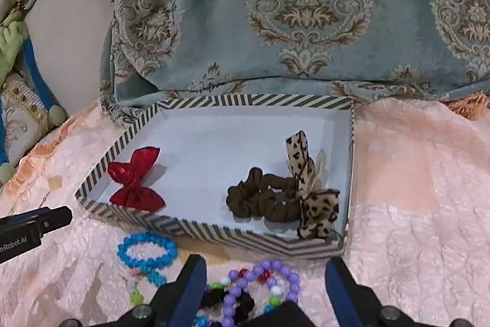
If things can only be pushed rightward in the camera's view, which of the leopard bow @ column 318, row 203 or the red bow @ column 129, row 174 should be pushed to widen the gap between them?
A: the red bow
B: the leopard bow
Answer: B
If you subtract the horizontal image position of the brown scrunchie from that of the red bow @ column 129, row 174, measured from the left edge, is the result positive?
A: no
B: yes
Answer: A
